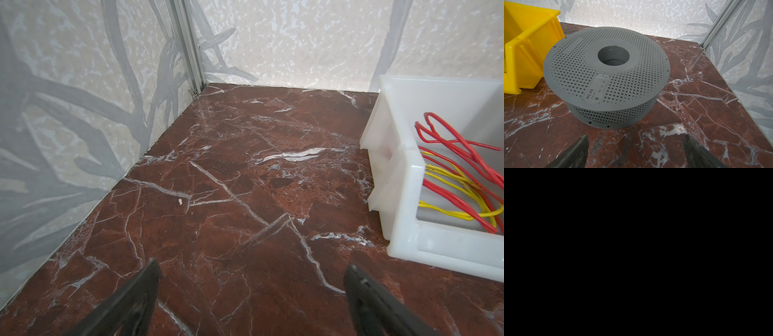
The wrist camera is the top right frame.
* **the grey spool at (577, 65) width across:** 210 millimetres
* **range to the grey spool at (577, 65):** 140 millimetres
